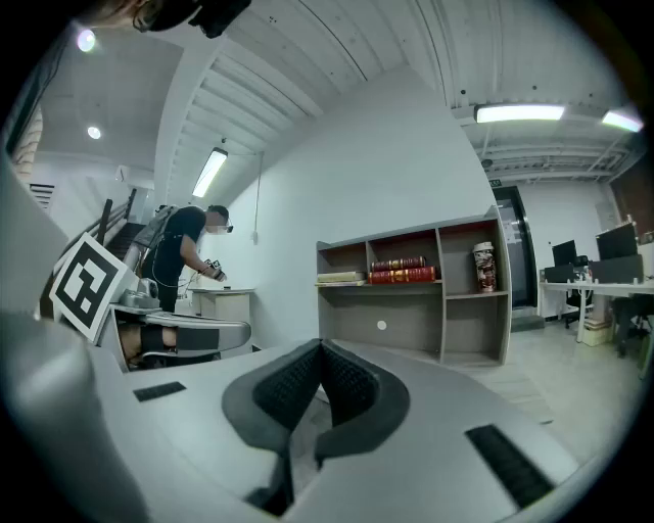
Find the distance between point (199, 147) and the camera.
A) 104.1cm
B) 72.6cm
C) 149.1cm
C
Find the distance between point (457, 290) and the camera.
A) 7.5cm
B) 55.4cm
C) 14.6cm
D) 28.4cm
B
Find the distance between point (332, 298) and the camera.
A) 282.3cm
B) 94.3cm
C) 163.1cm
B
